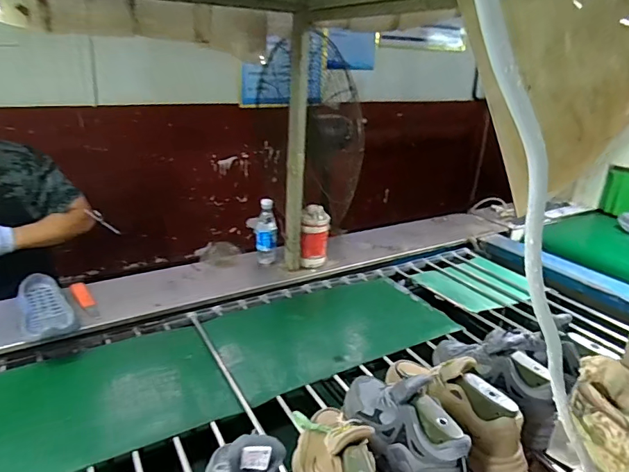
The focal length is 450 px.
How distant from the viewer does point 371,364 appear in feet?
3.380

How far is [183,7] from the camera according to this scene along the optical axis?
1.020m

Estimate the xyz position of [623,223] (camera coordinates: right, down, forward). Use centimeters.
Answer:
(126.0, -5.2, 182.5)

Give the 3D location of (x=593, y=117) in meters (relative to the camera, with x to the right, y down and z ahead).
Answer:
(0.165, -0.070, 0.265)

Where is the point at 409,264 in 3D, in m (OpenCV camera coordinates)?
(0.322, 0.095, 1.521)

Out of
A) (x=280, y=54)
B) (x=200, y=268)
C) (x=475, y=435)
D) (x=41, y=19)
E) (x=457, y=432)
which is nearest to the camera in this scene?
(x=457, y=432)

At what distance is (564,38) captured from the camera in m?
0.220

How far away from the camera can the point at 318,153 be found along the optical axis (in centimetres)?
171.8

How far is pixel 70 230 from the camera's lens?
1402 millimetres

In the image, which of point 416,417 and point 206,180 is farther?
point 206,180

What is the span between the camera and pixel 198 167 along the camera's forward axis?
2.452 metres

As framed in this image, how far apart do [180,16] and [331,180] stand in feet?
2.872

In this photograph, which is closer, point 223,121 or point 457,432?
point 457,432

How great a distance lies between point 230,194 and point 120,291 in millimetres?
1456

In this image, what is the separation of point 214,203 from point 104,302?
1.459m

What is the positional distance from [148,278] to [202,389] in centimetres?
41.3

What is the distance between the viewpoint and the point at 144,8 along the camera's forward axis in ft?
3.220

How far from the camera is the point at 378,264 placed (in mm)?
1511

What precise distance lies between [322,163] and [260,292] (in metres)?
0.662

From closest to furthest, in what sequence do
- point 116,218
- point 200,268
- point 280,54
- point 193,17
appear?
point 193,17
point 200,268
point 280,54
point 116,218

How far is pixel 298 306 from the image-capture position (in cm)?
128.0

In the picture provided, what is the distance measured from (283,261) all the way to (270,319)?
0.798ft

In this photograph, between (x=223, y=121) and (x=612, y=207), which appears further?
(x=223, y=121)
